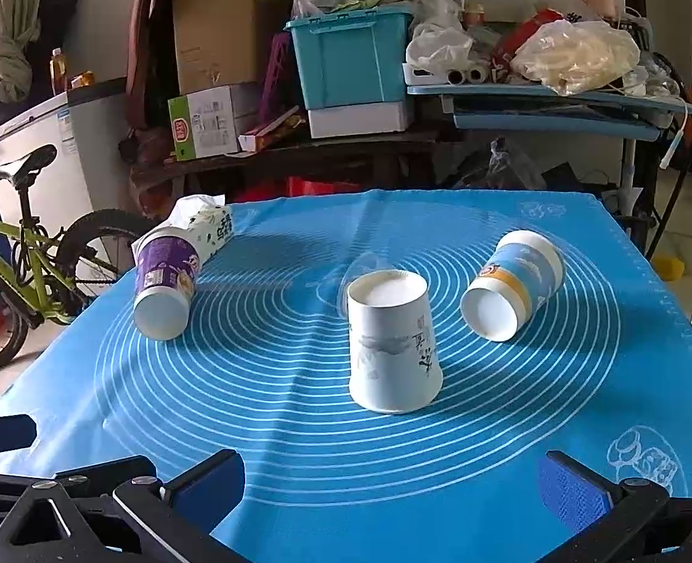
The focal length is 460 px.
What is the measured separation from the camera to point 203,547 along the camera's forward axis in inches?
2.52

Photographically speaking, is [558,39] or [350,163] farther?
[350,163]

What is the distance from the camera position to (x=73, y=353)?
0.42 metres

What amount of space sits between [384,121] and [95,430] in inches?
40.81

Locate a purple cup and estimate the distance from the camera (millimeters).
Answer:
(166, 286), 397 millimeters

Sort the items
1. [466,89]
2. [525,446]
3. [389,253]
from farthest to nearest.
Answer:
1. [466,89]
2. [389,253]
3. [525,446]

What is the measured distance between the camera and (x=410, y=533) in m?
0.20

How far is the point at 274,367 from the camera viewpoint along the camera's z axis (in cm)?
34.8

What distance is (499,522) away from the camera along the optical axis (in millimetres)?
198

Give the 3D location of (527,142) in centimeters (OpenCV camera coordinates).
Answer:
(49.9, -41.0, 119.9)

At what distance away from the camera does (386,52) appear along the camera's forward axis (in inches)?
41.71

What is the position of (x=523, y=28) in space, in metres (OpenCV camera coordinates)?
(0.429, -0.678, 1.008)

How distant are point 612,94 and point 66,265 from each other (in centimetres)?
129.4

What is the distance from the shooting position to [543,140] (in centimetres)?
124.7

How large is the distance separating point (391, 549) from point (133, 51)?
150.6 centimetres

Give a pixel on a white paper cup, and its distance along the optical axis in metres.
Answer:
[395,341], 0.268 metres

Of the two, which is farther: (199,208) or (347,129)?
(347,129)

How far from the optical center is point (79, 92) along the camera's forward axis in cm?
121.2

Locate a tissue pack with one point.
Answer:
[206, 224]

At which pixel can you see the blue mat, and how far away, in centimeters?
(375, 471), 24.3 centimeters

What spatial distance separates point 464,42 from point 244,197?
2.590 ft
